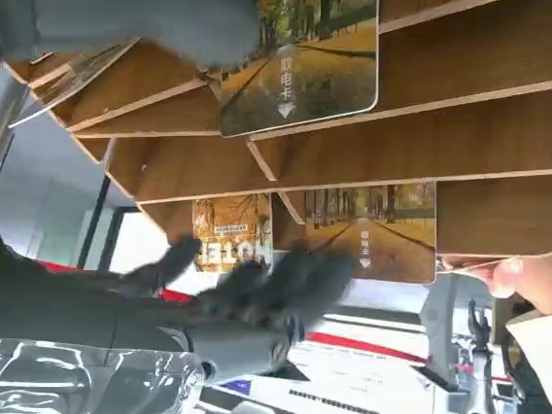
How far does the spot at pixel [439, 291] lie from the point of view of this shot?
Approximately 3310 mm.

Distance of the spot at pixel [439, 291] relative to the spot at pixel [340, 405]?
Roughly 3701 mm.

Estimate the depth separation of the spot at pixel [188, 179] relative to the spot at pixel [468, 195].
The spot at pixel [188, 179] sits 48 mm further back.

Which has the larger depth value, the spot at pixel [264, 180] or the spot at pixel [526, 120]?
I'd go with the spot at pixel [264, 180].

